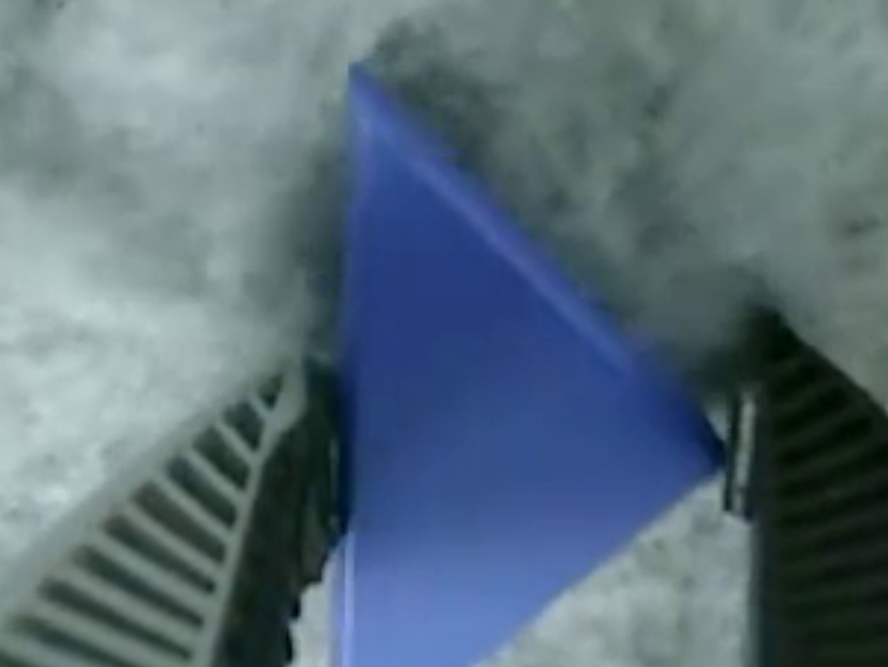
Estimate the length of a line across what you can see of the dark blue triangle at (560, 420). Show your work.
True size ≈ 3.3 cm
Opposite edges: (344, 415), (710, 424)
Size in the image = √((710 − 344)² + (424 − 415)²) = 366 px
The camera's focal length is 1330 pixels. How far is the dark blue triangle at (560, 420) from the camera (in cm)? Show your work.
Depth = focal length × true size / size in the image = 1330 × 3.3 / 366 = 12.0 cm
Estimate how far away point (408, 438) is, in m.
0.117
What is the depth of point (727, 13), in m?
0.107
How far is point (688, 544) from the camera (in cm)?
13.1
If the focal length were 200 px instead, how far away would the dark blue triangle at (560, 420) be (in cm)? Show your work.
Depth = focal length × true size / size in the image = 200 × 3.3 / 366 = 1.8 cm
